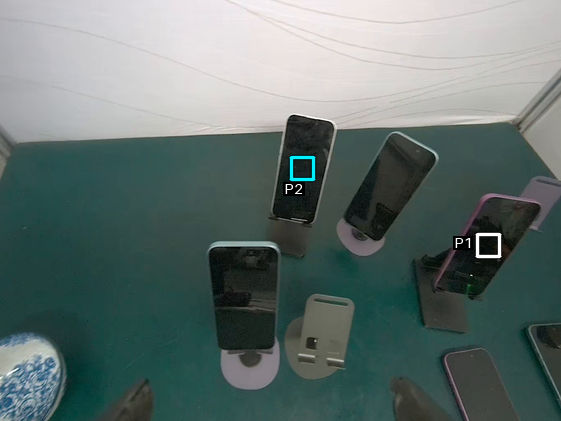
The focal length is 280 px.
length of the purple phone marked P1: 14.2 cm.
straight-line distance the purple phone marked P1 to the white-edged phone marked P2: 26.7 cm.
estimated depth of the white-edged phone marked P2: 41.1 cm.
